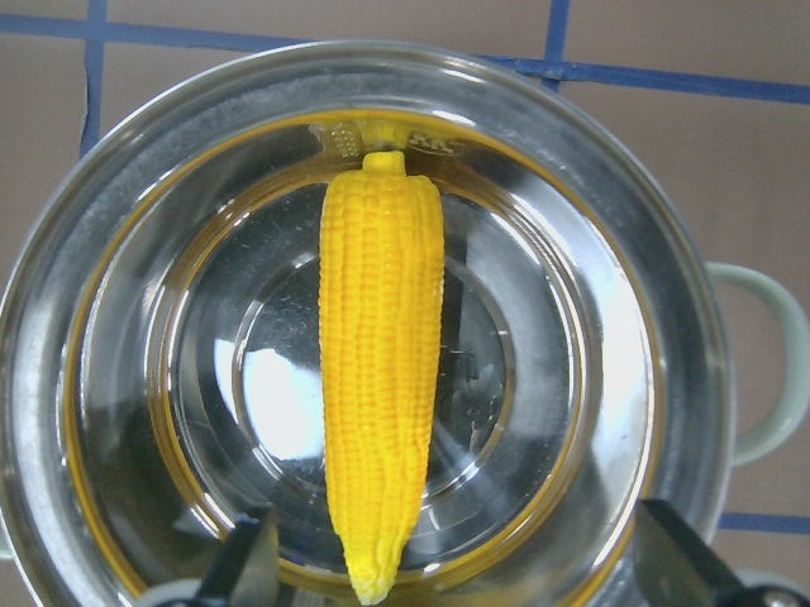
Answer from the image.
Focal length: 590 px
In the end effector's frame, where vertically is the corn compared with the gripper's line of pointing? Answer in a sentence.
Answer: Nudge it 2.1 centimeters up.
how far forward must the claw go to be level with the corn
Tell me briefly.
Answer: About 6.4 centimeters.
How far is the corn displaced sideways from the gripper fingers? Tell me briefly.
Answer: Probably 2.1 centimeters to the left.
